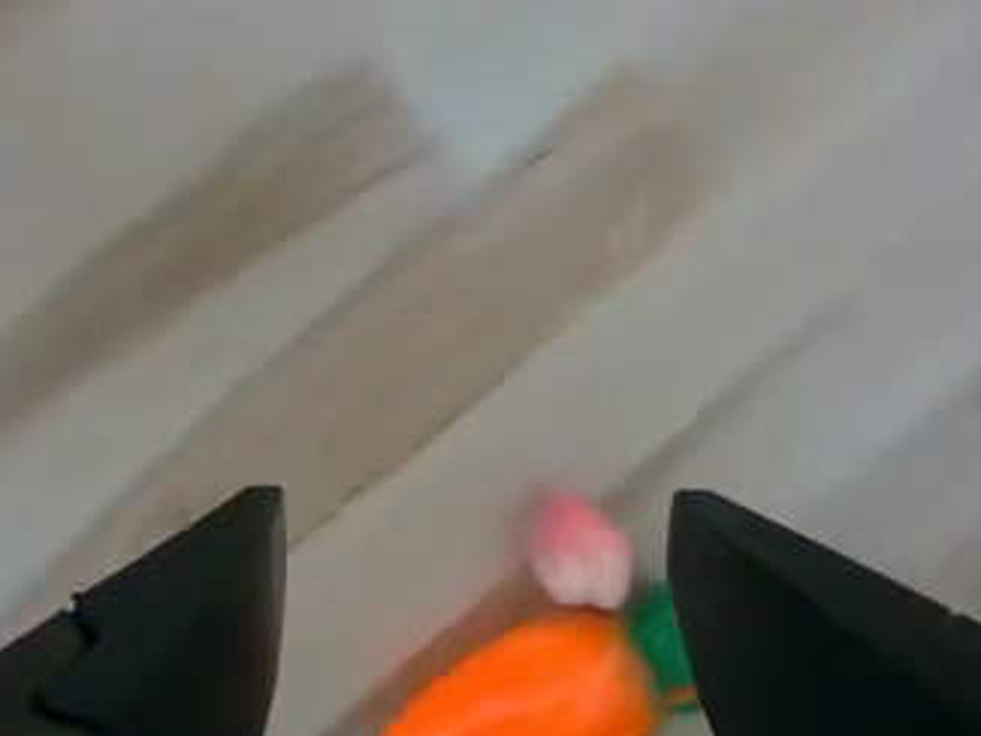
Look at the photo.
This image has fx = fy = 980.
Should the hand be moved left or right to match up with the orange carrot at (520, 704)?
right
Question for the scene: gripper goes 7.7 centimetres ahead in its facing direction — is the orange carrot at (520, 704) still beyond it?
yes
